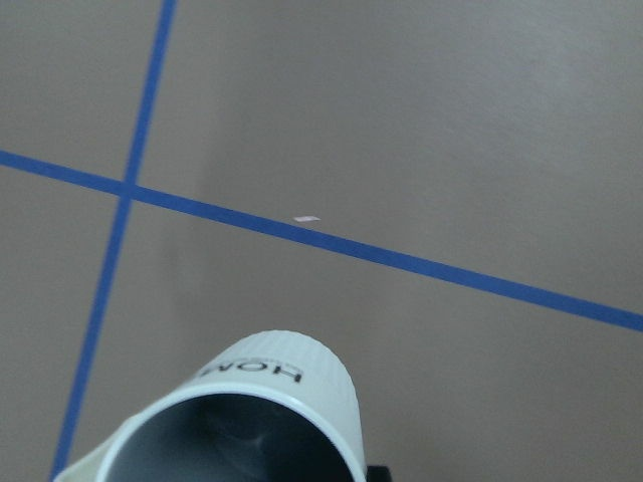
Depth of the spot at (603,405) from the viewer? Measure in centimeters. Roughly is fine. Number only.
28
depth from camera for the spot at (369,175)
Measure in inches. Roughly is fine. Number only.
12
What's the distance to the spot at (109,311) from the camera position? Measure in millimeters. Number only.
315
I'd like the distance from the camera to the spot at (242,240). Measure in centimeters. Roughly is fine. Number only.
31
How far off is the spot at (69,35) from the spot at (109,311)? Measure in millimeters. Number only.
196
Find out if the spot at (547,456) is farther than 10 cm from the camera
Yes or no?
Yes.
